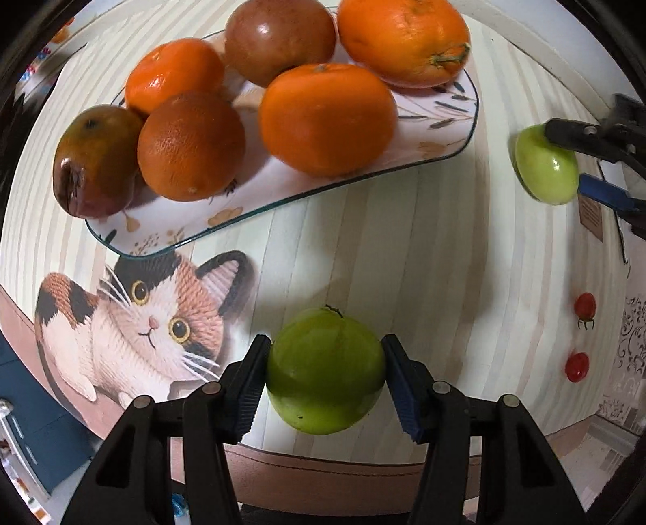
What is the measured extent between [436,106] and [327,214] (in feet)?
0.383

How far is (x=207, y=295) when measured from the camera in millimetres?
135

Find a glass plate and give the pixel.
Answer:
(440, 120)

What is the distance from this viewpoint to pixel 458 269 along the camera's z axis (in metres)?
0.142

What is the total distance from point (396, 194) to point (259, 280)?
95 mm

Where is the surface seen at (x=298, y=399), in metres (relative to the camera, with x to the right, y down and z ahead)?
(-0.010, 0.054, 0.088)

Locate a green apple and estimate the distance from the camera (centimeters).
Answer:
(326, 370), 8.8 centimeters

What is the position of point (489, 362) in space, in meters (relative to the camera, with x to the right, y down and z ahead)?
(0.123, 0.072, 0.143)

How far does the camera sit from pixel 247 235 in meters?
0.137

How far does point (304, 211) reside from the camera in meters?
0.139

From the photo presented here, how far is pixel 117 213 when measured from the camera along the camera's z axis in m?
0.123

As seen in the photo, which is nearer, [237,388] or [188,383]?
[237,388]

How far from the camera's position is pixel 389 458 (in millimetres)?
137

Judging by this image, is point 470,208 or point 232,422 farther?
point 470,208

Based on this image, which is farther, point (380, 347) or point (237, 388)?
point (380, 347)

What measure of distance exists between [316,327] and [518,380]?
189 mm

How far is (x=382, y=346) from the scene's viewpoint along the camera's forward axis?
0.107 meters

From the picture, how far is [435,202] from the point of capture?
0.468 ft

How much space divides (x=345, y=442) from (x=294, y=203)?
0.517 ft
